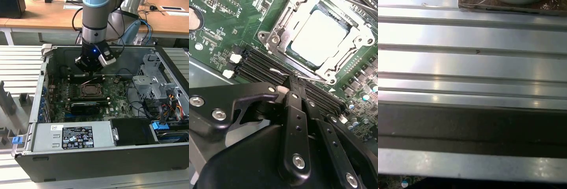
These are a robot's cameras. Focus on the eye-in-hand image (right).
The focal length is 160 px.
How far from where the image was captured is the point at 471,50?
0.222m

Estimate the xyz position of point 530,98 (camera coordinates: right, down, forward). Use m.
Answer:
(0.082, 0.005, 0.218)

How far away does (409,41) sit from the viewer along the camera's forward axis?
0.221m

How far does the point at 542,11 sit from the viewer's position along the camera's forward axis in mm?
211

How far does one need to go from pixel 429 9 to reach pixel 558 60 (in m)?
0.197

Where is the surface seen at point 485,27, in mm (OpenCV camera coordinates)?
(18, -94, 219)

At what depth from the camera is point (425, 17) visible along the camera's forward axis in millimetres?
222

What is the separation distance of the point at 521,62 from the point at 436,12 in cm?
13.9

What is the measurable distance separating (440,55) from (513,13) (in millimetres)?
118

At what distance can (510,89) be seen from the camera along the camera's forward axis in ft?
0.719

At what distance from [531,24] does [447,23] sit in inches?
4.63

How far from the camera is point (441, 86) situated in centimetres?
22.3

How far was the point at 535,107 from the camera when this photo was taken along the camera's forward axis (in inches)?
8.43

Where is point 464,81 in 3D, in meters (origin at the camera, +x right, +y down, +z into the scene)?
(-0.011, -0.018, 0.224)

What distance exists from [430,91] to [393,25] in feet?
0.349

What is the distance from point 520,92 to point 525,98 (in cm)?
1.2

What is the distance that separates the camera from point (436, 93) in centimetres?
22.5

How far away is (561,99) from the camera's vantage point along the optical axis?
8.51 inches
